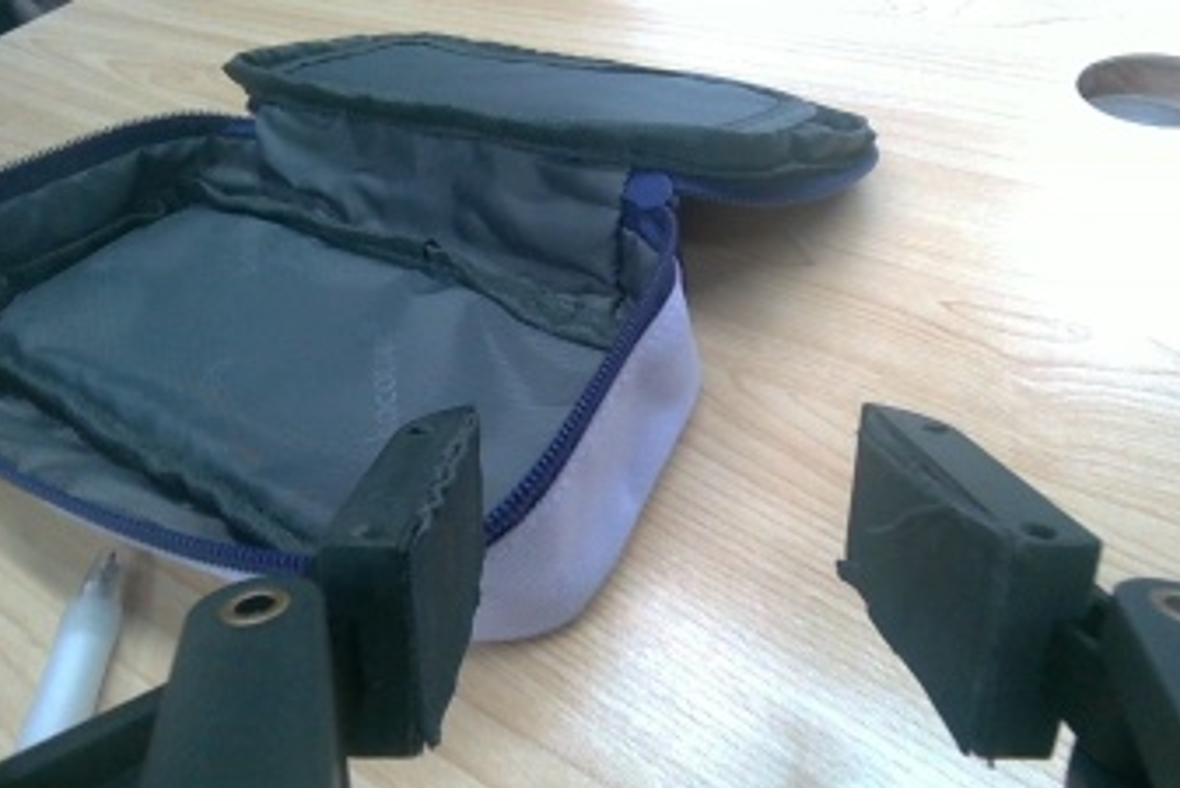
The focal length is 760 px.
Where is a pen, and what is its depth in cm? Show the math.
Location: (89, 632)
Opposite edges: (52, 645), (105, 664)
Apparent span = sqrt((105 - 52)**2 + (664 - 645)**2) = 56 px
Physical span ~ 1.2 cm
Distance = focal length * physical span / apparent span = 760 * 1.2 / 56 = 16.3 cm
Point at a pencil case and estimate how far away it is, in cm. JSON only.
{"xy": [215, 288], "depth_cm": 23.5}
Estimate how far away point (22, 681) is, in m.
0.166
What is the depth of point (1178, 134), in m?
0.242
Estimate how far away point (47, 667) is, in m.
0.158
